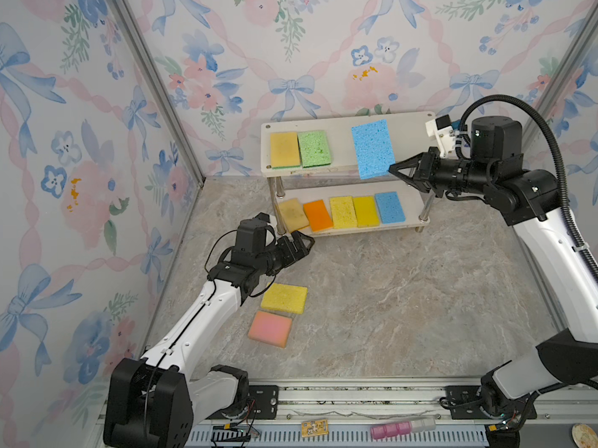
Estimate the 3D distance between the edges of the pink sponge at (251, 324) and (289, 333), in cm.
11.2
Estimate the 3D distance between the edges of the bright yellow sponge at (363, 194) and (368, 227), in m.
0.122
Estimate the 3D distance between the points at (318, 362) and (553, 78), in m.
1.061
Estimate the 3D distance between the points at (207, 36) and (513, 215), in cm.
87.7
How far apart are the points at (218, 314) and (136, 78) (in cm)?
74.6
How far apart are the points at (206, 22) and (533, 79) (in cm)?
95.9
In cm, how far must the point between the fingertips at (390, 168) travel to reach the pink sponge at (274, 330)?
53.8
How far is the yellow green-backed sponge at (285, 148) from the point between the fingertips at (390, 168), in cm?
28.9
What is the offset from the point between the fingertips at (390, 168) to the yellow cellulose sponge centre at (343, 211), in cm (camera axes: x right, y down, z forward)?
-8.3, 8.7, 38.5
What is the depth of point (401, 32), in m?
0.861
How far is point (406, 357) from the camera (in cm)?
82.4
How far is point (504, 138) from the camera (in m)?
0.457
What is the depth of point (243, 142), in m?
1.137
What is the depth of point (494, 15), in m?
0.826
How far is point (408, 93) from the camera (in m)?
1.001
